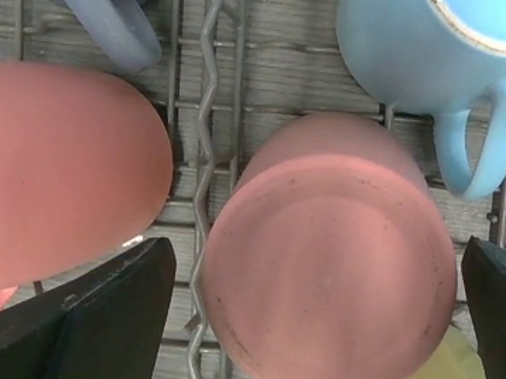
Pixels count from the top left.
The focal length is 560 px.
If you guide a person facing the camera toward the pink mug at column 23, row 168 by clock directions, with 12 straight ahead, is it closer to 9 o'clock or 3 o'clock?
=> 3 o'clock
Does dragging the pink mug leftward take it away from the middle of the image?
=> yes
